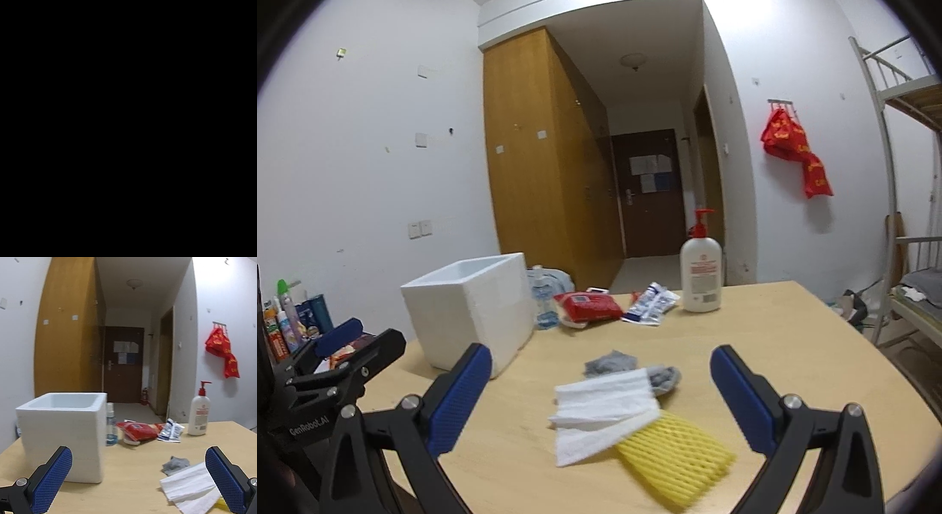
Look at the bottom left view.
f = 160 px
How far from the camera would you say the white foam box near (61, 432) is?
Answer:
26.5 cm
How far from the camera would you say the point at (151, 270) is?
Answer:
207.3 cm
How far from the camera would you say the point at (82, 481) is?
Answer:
28.0 cm
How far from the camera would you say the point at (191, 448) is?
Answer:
43.9 cm
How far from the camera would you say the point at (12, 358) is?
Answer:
120.1 cm
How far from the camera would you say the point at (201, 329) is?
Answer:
162.4 cm
